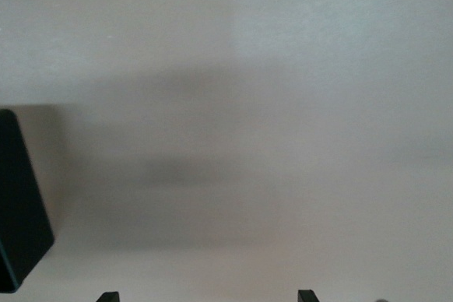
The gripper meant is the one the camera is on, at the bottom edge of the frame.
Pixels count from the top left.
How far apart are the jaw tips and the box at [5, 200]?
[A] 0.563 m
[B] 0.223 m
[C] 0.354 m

C

